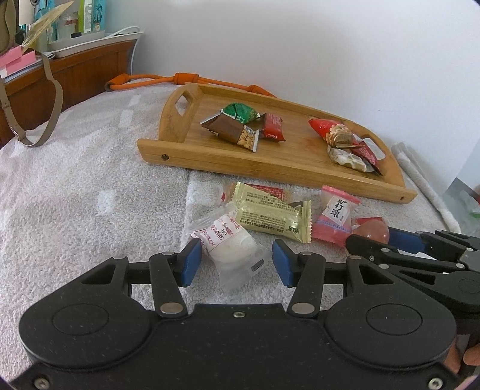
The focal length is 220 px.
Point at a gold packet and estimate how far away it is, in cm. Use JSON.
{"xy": [270, 214], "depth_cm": 18.6}
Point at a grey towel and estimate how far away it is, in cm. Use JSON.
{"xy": [75, 195], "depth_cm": 18.0}
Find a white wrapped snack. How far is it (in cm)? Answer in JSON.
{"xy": [232, 249], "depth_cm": 14.6}
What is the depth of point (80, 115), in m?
0.32
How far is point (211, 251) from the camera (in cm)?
14.6
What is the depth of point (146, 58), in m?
0.57
